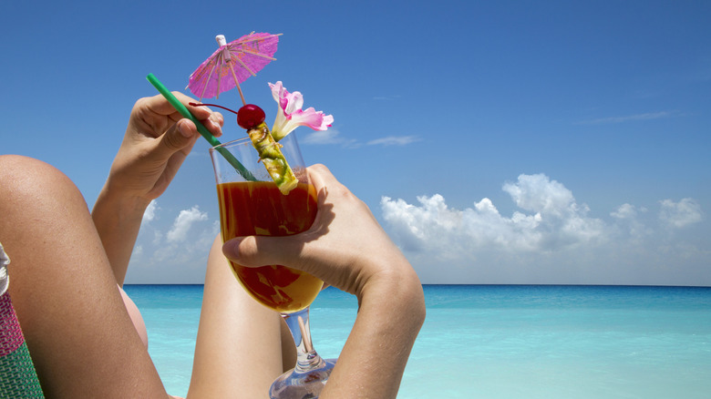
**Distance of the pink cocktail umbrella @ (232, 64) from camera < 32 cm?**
no

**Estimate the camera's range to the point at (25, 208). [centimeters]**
About 40.0 cm.

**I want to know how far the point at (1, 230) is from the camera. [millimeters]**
399 mm, roughly.

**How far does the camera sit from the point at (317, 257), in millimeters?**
Looks like 420 mm.

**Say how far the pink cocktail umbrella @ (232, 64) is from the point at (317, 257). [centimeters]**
Around 15.8 cm, point to point.

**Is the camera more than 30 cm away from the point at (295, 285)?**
yes

